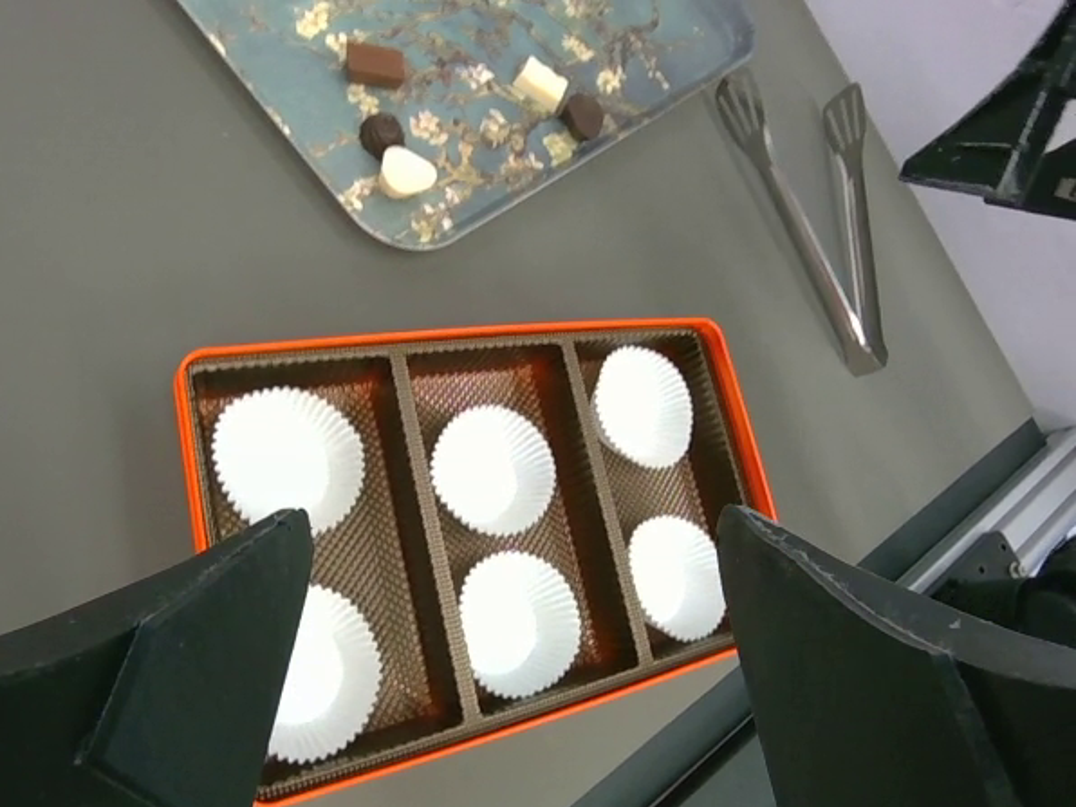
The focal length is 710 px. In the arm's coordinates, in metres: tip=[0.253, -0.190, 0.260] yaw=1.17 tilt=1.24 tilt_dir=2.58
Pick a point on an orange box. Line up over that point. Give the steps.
Orange box: pixel (464, 333)
Going straight down, the gripper lands at: (334, 612)
Offset right in the image ≈ 0.050 m
Offset up in the image ≈ 0.143 m
Image right, in the arm's axes = (cos(yaw), sin(yaw)) = (cos(1.17), sin(1.17)) = (0.390, 0.921)
Image up, in the arm's axes = (-sin(yaw), cos(yaw)) = (-0.921, 0.390)
Move = offset right * image right + offset up * image up = 0.050 * (0.390, 0.921) + 0.143 * (-0.921, 0.390) = (-0.112, 0.102) m
New position = tip + move = (0.253, -0.190) + (-0.112, 0.102) = (0.141, -0.088) m
Length of the move = sqrt((-0.112)^2 + 0.102^2) = 0.151 m
Lined up already (within 0.02 m)? 0.151 >= 0.02, so no
